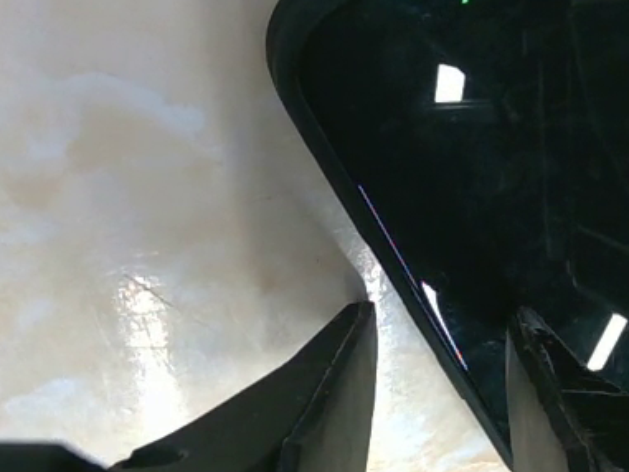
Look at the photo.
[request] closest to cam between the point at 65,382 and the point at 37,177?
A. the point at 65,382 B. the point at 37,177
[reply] B. the point at 37,177
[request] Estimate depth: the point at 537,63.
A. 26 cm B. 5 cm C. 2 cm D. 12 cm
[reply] D. 12 cm
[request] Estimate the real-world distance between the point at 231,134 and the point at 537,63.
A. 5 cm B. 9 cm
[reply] A. 5 cm
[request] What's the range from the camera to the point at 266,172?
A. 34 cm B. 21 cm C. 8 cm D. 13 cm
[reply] D. 13 cm
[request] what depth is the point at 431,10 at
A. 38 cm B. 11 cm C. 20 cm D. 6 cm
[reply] B. 11 cm
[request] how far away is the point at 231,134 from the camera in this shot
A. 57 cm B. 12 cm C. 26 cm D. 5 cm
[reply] B. 12 cm
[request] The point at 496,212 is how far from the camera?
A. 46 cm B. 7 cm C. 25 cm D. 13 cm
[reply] D. 13 cm
